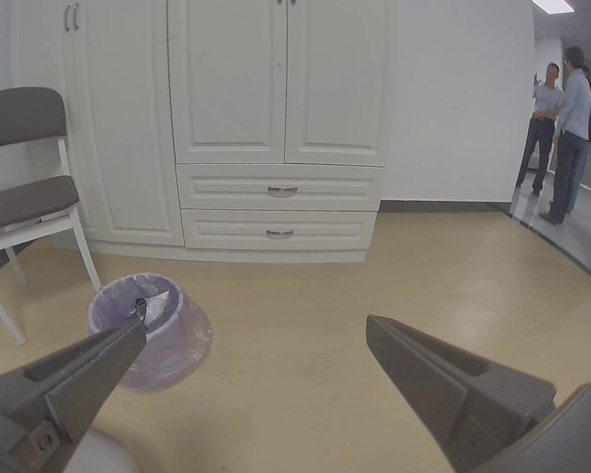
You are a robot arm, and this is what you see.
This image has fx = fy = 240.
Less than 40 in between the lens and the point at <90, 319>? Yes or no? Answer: yes
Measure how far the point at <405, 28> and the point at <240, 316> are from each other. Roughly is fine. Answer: 67 in
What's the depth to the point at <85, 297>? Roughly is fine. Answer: 28 in
